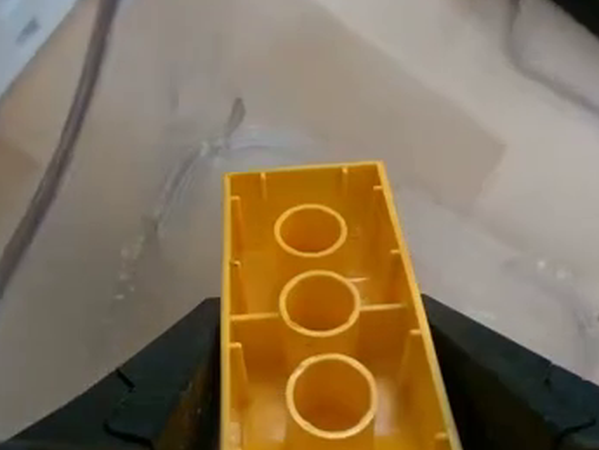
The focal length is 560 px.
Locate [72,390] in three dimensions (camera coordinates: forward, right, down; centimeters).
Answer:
(14.5, -5.9, 4.3)

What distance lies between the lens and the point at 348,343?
92mm

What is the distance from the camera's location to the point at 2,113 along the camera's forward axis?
0.489 ft

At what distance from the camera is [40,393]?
14.2 cm

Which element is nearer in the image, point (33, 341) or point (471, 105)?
point (33, 341)

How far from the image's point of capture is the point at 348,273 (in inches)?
4.24

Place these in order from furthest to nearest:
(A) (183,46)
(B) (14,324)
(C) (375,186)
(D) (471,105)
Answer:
(D) (471,105), (A) (183,46), (B) (14,324), (C) (375,186)

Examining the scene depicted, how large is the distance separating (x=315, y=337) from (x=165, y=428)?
0.104ft

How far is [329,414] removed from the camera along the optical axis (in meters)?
0.092

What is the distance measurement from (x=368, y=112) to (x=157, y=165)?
0.066m

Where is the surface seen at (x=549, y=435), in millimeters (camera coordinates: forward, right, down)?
(62, 27, 23)

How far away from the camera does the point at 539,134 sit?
0.626ft

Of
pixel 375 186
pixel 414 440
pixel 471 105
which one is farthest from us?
pixel 471 105

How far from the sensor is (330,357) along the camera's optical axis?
0.086 meters

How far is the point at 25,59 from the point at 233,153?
6.0 centimetres

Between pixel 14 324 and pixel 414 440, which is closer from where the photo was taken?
pixel 414 440

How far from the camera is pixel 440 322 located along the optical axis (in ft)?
0.304

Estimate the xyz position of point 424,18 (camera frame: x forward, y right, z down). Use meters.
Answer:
(0.186, 0.040, -0.067)

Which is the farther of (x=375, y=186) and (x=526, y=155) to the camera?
(x=526, y=155)

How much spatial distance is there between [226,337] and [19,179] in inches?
3.66

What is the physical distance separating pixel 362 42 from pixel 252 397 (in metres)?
0.125

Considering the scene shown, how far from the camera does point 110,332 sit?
0.149 meters

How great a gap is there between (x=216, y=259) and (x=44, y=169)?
52mm
